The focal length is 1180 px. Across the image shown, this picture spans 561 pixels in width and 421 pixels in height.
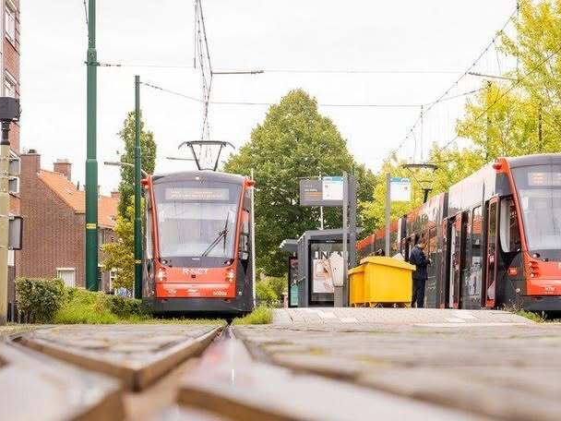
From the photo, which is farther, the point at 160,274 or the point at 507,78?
the point at 507,78

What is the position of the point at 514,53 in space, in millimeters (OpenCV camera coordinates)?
(6778, -4561, 33976)

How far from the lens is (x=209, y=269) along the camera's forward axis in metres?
24.7

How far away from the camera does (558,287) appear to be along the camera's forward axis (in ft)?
73.1

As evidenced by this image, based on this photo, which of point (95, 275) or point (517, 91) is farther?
point (517, 91)

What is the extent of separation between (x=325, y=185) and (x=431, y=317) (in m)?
25.2

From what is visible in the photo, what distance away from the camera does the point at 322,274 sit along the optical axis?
39.5m

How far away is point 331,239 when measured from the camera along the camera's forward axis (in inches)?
1542

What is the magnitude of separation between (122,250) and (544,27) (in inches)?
1381

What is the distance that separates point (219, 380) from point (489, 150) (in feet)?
122

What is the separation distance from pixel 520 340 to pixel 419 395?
3320 mm

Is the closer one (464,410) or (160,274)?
(464,410)

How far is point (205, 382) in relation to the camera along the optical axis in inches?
77.6

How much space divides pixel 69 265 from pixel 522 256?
59209 mm

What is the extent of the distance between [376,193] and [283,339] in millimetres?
61460

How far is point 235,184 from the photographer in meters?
25.2

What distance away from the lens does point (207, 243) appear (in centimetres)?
2488

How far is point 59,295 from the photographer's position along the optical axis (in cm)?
2324

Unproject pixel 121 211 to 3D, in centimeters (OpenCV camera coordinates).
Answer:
(-824, 7, 6129)

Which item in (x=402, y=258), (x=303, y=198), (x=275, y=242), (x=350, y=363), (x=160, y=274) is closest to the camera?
(x=350, y=363)

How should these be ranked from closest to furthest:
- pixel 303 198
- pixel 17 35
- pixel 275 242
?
pixel 17 35 → pixel 303 198 → pixel 275 242

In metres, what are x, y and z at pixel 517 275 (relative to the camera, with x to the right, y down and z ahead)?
(4.57, 1.26, 22.64)

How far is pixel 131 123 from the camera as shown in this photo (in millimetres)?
59206
